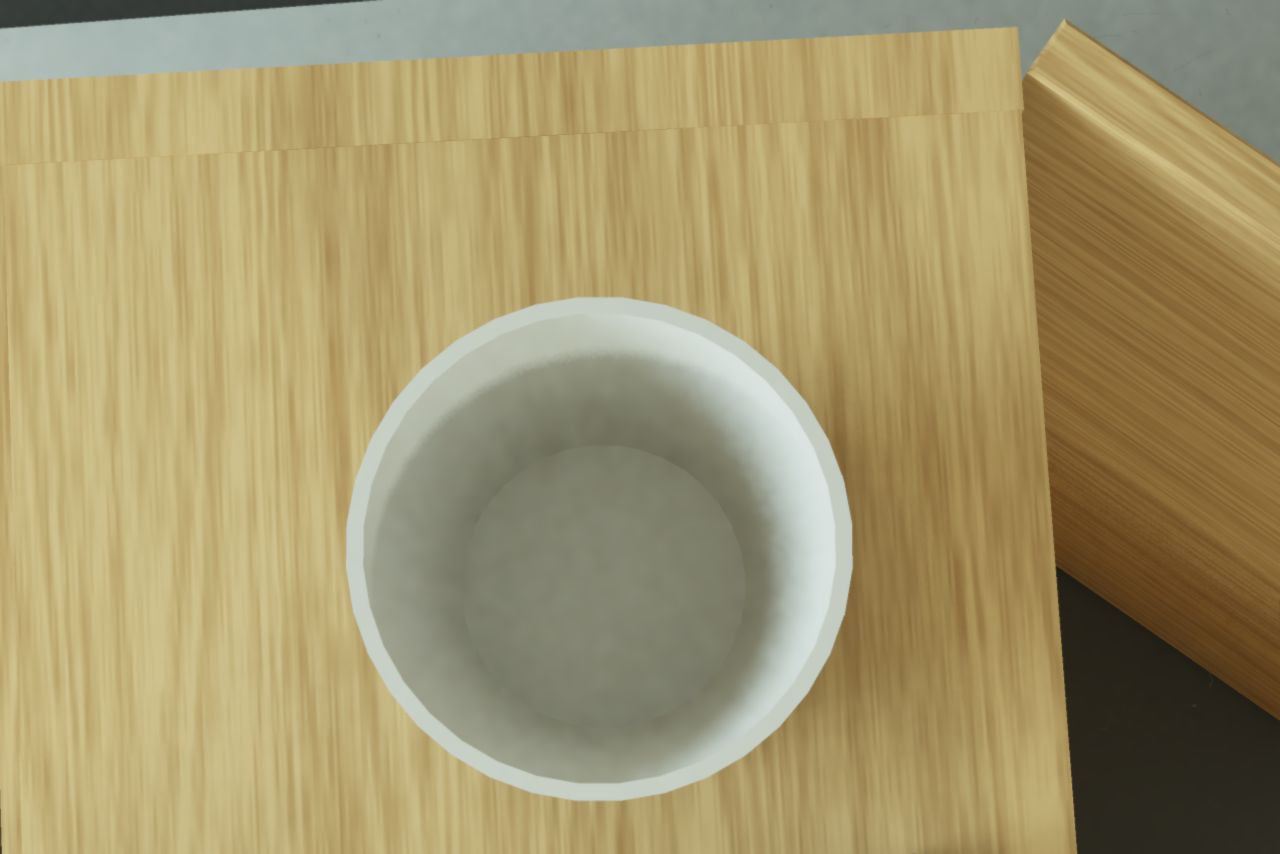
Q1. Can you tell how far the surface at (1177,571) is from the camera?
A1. approximately 1013 millimeters

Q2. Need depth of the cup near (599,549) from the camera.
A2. approximately 631 millimeters

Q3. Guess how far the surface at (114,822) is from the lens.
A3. approximately 627 millimeters

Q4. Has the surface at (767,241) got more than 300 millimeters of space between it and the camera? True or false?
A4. true

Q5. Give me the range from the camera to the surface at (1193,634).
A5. approximately 1093 millimeters

